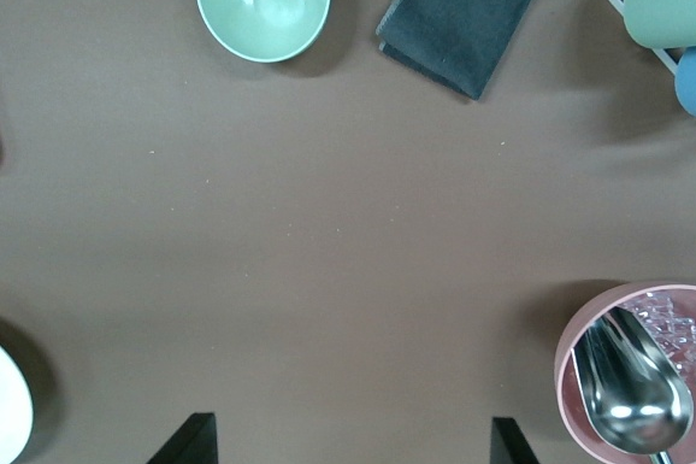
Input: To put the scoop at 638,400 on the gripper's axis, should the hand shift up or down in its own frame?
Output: In the gripper frame, the vertical direction toward the scoop at 638,400 is down.
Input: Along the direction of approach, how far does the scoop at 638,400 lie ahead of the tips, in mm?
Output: 271 mm or so.
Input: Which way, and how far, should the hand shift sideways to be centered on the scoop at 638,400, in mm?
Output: 256 mm to the right.
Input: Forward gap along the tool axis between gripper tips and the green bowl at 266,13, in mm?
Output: The green bowl at 266,13: 317 mm.
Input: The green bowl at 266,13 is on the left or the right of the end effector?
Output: The answer is left.
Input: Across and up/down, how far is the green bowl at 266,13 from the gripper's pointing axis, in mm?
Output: Move the gripper 104 mm to the left and 261 mm up.
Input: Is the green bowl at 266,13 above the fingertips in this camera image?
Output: Yes.
